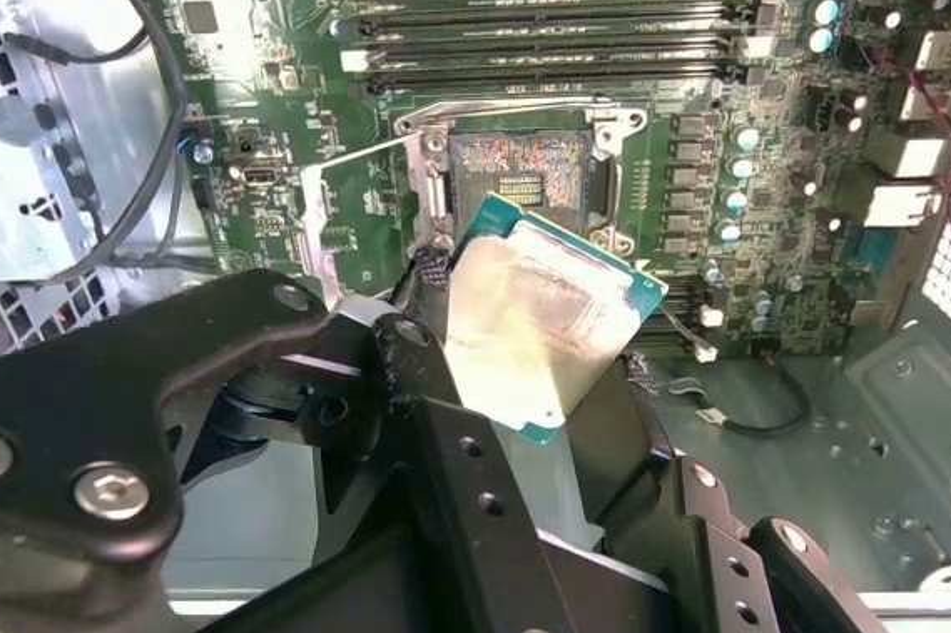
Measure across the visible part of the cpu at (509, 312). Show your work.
Actual size ≈ 4.1 cm
Edges: (450, 281), (609, 366)
Size in the image = √((609 − 450)² + (366 − 281)²) = 180 px
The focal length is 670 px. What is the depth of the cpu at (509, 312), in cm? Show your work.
Distance from the camera = focal length × actual size ÷ size in the image = 670 × 4.1 ÷ 180 = 15.3 cm
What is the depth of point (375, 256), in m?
0.307
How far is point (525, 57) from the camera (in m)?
0.255
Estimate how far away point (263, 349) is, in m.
0.093
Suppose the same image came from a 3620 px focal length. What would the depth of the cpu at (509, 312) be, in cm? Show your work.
Distance from the camera = focal length × actual size ÷ size in the image = 3620 × 4.1 ÷ 180 = 82.5 cm
